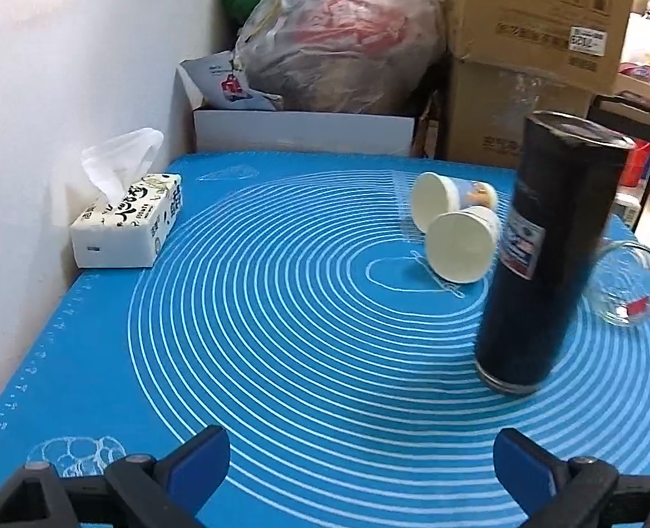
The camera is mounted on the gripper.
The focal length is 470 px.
the spot at pixel (623,148) camera depth (centimetres)	21.9
far object the tissue box seen at (127,219) vs the spot at pixel (353,130)	spot at pixel (353,130)
distance camera to the spot at pixel (77,410) (centimetres)	30.0
